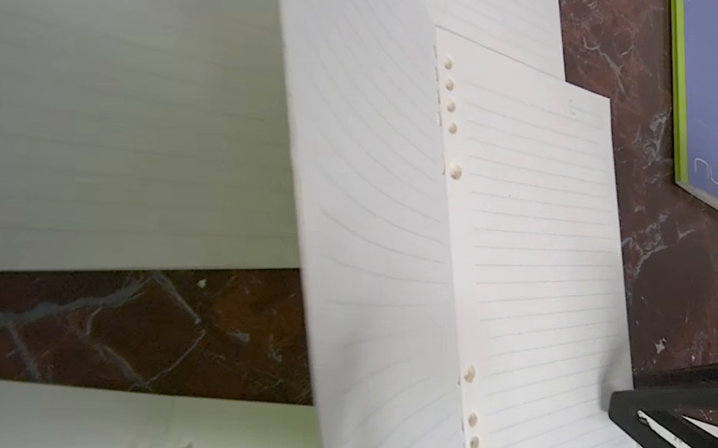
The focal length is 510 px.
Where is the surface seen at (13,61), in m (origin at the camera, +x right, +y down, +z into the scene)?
(-0.090, -0.040, 0.164)

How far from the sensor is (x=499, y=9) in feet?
0.907

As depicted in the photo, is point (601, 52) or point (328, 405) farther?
point (601, 52)

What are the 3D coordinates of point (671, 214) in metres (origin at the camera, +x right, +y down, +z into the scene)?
(0.242, -0.008, 0.359)

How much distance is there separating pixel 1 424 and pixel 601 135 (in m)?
0.309

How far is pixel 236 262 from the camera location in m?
0.183

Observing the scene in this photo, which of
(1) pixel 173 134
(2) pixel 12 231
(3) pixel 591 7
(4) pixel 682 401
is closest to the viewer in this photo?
(2) pixel 12 231

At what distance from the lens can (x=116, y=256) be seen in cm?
16.6

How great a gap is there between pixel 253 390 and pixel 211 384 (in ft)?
0.045

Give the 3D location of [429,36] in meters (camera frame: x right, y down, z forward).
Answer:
(0.035, -0.080, 0.242)

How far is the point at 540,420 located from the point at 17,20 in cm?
24.7

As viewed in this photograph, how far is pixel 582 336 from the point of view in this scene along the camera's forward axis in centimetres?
27.3

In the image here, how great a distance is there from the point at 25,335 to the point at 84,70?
7.2 cm

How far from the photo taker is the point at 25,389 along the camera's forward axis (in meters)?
0.150

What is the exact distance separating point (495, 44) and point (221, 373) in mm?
202

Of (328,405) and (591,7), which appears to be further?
(591,7)

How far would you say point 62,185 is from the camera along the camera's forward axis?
6.43 inches

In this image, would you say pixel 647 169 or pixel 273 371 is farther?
pixel 647 169

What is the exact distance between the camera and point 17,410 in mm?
148

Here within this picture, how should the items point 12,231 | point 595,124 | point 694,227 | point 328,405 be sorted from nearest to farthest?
point 328,405
point 12,231
point 595,124
point 694,227

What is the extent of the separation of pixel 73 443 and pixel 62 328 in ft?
0.096

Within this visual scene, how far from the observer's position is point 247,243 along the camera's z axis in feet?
0.612

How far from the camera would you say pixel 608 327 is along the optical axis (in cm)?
28.8
